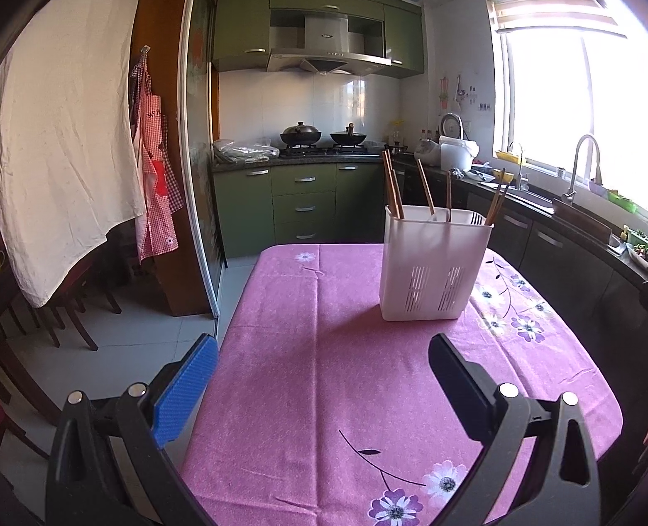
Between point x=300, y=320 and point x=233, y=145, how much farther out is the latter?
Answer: 1.21 m
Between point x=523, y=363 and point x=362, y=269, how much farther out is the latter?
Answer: 0.23 m
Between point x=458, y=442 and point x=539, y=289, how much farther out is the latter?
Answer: 0.55 m
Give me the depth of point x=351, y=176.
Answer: 1.81 m
